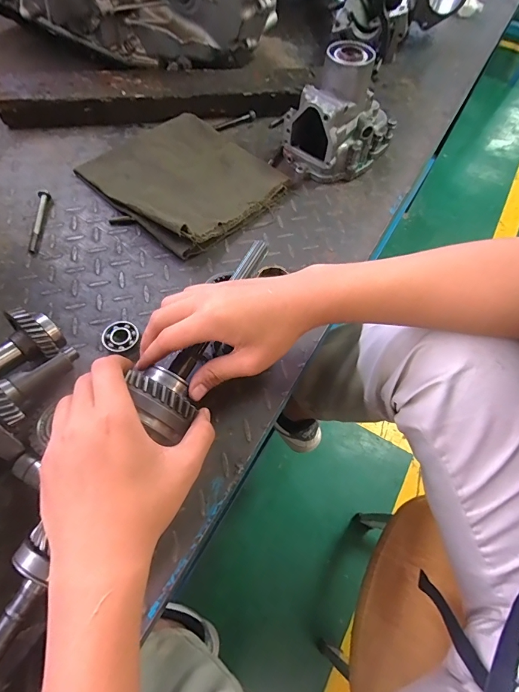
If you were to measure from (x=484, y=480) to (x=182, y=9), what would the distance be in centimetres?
82.1

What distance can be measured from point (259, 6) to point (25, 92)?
1.286ft

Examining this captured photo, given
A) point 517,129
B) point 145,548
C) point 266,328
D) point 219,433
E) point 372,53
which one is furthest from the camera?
point 517,129

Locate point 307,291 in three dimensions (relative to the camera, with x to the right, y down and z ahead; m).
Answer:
(0.041, -0.047, 0.309)

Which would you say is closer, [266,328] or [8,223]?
[266,328]

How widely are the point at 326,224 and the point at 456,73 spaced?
1.817 feet

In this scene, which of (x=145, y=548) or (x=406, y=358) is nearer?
(x=145, y=548)

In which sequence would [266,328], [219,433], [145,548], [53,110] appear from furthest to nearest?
[53,110] → [219,433] → [266,328] → [145,548]

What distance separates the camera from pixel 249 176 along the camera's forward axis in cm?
53.1

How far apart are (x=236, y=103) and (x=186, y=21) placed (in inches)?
6.66

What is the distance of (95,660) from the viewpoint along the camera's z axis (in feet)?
0.625

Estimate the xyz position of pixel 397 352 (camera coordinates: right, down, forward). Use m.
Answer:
(0.152, 0.007, 0.396)

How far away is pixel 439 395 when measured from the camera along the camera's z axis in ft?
1.169

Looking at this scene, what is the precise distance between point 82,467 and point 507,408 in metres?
0.366

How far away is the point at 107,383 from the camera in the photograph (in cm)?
26.0

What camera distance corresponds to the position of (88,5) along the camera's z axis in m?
0.563

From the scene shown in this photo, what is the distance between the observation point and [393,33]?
65.3cm

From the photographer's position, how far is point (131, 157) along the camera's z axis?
21.44 inches

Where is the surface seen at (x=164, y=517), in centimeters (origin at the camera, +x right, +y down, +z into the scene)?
(-6.4, 11.7, 24.4)

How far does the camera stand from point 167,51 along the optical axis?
0.642m

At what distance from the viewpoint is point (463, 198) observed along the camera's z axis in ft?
4.963

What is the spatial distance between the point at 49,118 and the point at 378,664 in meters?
0.942

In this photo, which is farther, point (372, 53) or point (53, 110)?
point (53, 110)
